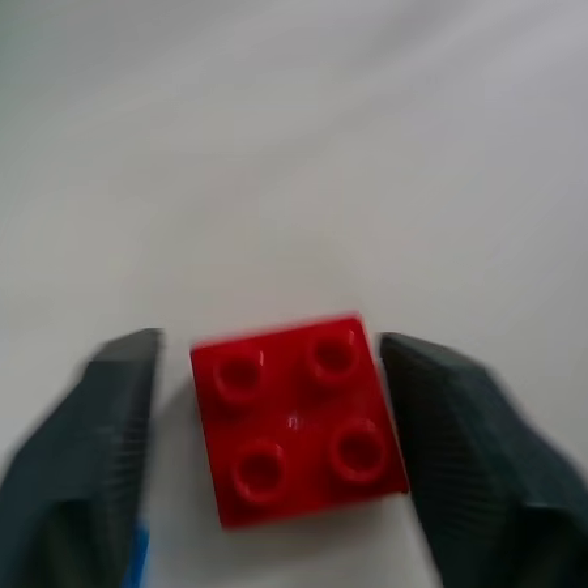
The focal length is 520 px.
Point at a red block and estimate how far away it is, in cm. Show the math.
Position in the image: (298, 420)
Endpoints: (278, 328), (315, 512)
Apparent size = √((315 − 278)² + (512 − 328)²) = 188 px
Actual size ≈ 3.3 cm
Depth = focal length × actual size / apparent size = 520 × 3.3 / 188 = 9.1 cm
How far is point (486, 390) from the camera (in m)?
0.07
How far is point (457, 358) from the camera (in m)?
0.09
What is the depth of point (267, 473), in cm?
9.1
